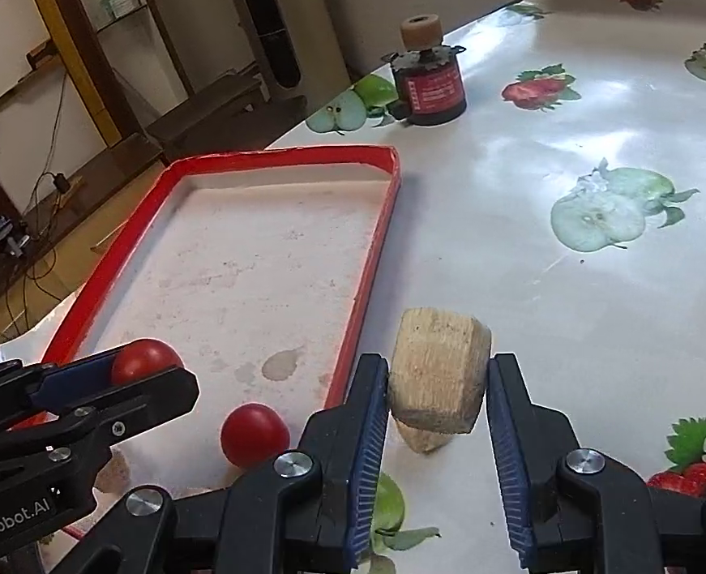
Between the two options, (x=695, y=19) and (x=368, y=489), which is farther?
(x=695, y=19)

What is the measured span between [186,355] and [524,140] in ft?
0.95

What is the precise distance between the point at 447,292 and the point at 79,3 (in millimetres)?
1993

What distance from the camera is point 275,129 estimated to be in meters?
1.19

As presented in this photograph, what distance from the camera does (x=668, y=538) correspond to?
61 mm

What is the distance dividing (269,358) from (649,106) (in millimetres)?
349

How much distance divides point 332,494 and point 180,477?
0.20 metres

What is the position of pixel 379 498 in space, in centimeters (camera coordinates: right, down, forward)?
(0.9, 9.6, 21.3)

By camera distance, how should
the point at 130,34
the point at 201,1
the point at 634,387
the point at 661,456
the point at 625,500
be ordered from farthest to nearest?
the point at 201,1, the point at 130,34, the point at 634,387, the point at 661,456, the point at 625,500

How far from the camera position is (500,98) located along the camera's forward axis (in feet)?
1.35

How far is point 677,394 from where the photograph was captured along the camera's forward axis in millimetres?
190

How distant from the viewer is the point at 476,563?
0.18m

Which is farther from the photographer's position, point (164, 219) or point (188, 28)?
point (188, 28)

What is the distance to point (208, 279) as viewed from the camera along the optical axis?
1.122 feet

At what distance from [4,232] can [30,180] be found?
373 mm

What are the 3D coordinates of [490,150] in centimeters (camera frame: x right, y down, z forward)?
(10.4, -10.4, 36.0)

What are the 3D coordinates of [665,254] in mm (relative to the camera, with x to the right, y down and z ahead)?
(175, -15, 242)

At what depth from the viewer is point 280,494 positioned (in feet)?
0.25

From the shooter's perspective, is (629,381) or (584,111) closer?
(629,381)

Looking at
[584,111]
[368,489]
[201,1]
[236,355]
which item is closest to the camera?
[368,489]

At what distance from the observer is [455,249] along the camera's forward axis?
11.89 inches

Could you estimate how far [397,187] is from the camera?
0.33 metres

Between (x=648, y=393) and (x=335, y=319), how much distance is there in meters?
0.17
